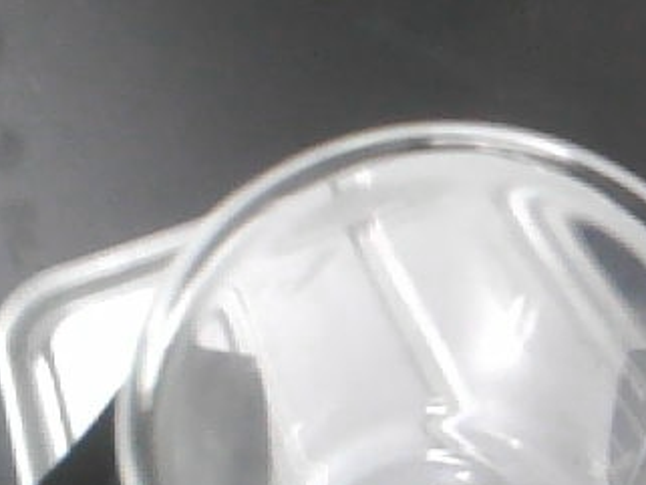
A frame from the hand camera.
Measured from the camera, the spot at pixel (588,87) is 12.3 in away.
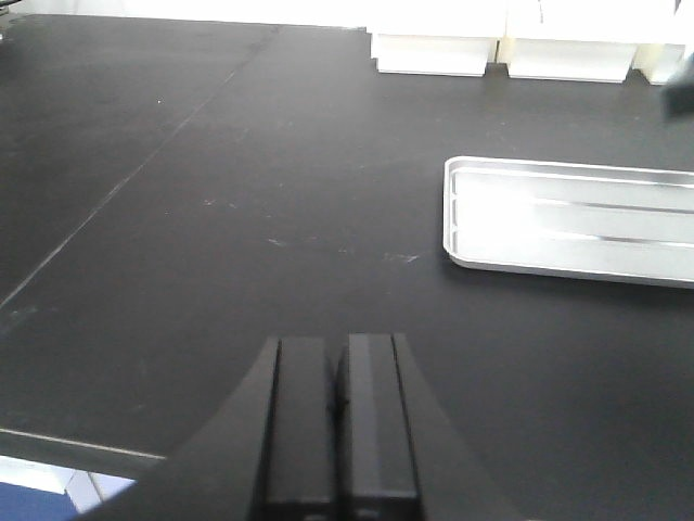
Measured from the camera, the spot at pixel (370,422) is 3.3 in away.
